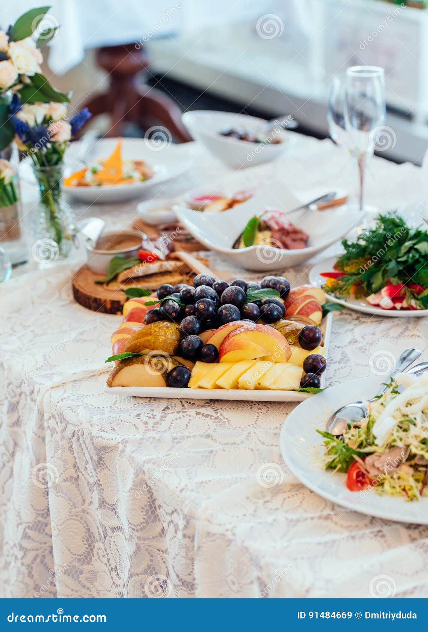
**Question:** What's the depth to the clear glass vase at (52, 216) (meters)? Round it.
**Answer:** 1.52 m

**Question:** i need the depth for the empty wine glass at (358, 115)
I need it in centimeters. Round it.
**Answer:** 149 cm

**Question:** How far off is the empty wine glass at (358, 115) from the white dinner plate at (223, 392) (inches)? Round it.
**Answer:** 23 in

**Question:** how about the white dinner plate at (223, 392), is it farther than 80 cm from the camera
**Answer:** yep

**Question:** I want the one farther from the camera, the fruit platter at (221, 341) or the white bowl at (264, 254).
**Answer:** the white bowl

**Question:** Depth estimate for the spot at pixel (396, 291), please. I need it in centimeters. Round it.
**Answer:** 128 cm

